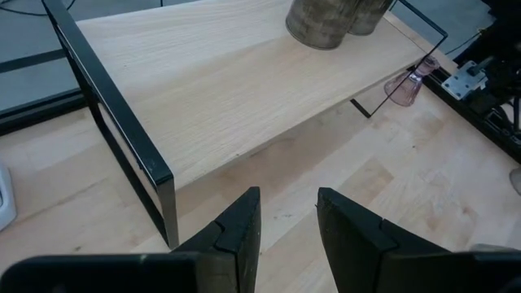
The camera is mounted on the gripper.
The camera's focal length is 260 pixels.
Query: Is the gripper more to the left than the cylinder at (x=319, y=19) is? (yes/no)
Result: Yes
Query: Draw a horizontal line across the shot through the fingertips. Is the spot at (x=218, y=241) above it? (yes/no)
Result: No.
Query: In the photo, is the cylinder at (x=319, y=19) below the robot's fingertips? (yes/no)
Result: No.
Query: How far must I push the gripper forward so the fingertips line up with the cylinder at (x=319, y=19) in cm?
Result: Looking down the gripper's axis, the fingertips are behind the cylinder at (x=319, y=19) by 22.1 cm.
